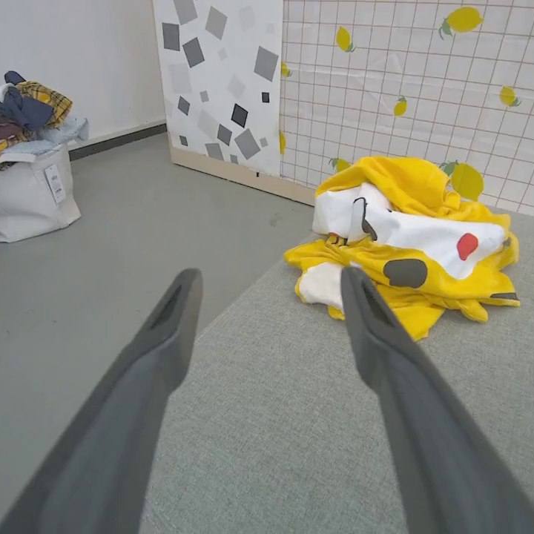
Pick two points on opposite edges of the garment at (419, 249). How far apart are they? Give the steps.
Actual span ≈ 17.4 cm
Edge pixels: (313, 222), (500, 270)
Apparent span = √((500 - 313)² + (270 - 222)²) = 193 px
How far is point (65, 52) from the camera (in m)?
1.498
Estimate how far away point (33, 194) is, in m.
1.087
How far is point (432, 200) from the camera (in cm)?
31.6
